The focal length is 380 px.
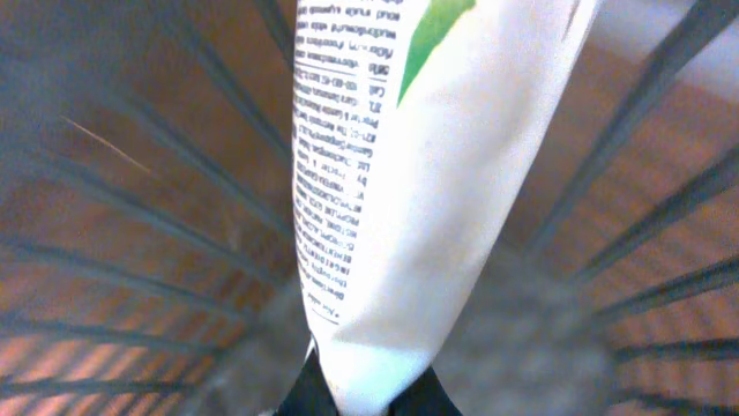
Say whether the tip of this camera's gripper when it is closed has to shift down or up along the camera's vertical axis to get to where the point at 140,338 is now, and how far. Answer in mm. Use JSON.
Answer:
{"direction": "down", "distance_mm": 46}

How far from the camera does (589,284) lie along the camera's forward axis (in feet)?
0.850

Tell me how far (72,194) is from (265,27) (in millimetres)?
110

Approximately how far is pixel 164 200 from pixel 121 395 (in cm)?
15.3

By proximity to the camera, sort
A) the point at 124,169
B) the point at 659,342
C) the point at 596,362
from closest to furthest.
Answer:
the point at 124,169, the point at 659,342, the point at 596,362

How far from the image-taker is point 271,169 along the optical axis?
0.231 m

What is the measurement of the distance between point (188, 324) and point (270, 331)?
7.3 centimetres

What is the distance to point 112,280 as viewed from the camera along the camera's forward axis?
0.192 metres

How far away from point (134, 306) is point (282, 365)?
129mm

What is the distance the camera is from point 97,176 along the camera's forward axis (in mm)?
157

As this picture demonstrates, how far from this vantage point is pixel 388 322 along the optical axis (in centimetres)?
6.7

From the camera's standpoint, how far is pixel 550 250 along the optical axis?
0.265 metres

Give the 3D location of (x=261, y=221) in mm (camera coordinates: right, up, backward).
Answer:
(-74, -8, -254)

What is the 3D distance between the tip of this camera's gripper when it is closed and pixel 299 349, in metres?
0.231

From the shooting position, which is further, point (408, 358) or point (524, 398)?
point (524, 398)

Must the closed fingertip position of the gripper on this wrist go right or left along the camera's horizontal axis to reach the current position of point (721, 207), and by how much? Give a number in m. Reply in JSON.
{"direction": "right", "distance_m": 0.137}

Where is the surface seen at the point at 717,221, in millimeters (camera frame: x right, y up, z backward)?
(140, -5, -150)

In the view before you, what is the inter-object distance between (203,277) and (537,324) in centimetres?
23.9

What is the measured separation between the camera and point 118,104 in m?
0.147

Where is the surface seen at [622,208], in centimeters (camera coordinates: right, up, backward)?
(12.6, 0.0, -18.6)

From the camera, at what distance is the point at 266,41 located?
0.178 meters

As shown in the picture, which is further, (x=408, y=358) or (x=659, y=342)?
(x=659, y=342)

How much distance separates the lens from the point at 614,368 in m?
0.256

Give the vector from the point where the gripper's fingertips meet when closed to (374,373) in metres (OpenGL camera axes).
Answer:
(0.002, 0.005, 0.030)

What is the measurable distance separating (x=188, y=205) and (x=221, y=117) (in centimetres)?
5.2

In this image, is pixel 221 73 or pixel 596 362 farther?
pixel 596 362

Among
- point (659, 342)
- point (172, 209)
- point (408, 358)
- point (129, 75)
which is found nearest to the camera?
point (408, 358)
